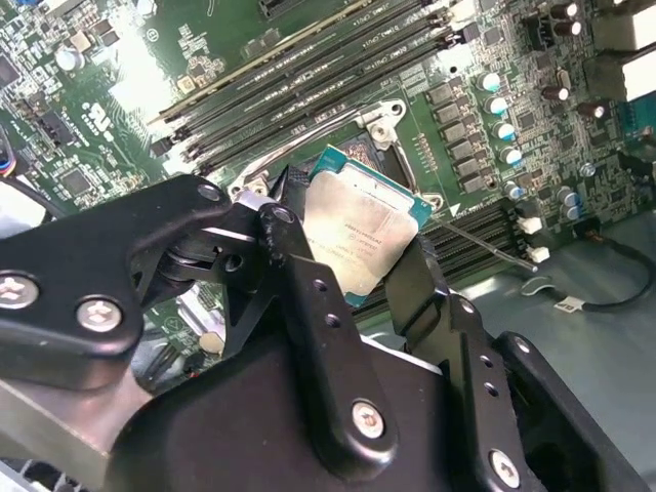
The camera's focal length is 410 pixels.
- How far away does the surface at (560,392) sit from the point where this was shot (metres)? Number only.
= 0.102
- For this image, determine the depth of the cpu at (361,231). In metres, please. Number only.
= 0.142
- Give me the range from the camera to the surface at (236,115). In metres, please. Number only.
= 0.202
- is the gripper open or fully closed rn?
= Partly open, fingers apart
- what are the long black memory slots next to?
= The memory slots are next to the CPU socket on the green board.
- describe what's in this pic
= A black robotic gripper is holding a CPU over a green motherboard, near its socket and memory slots.
